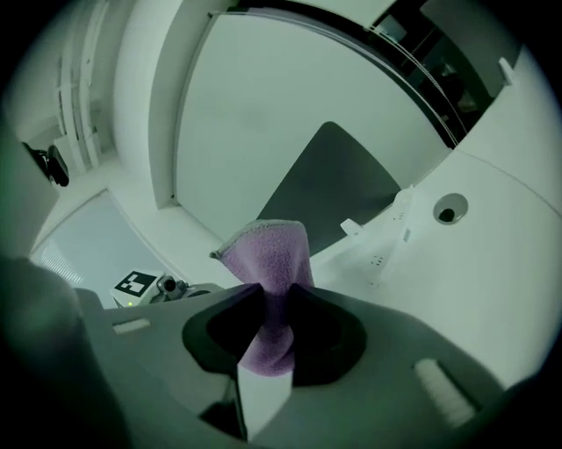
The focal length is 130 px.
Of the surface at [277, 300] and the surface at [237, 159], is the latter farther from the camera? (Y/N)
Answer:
Y
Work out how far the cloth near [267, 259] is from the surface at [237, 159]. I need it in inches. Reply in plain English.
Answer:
The surface at [237, 159] lies at a distance from the cloth near [267, 259] of about 23 inches.
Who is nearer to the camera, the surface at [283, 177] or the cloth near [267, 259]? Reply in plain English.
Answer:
When the surface at [283, 177] and the cloth near [267, 259] are compared by distance to the camera, the closer is the cloth near [267, 259].
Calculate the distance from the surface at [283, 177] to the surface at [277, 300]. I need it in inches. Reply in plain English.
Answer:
From the surface at [283, 177] to the surface at [277, 300] it is 20 inches.
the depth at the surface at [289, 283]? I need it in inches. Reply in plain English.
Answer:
The z-distance from the camera to the surface at [289, 283] is 4 inches.
